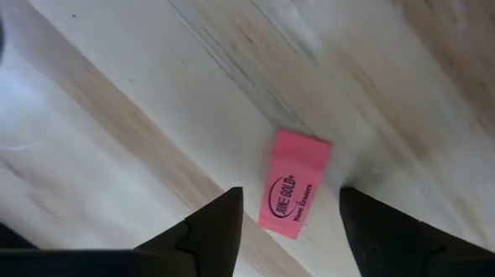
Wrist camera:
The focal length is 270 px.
Determine how far the end effector tips are from the pink eraser. Give it in m. Round it. Digits only. -> 0.02
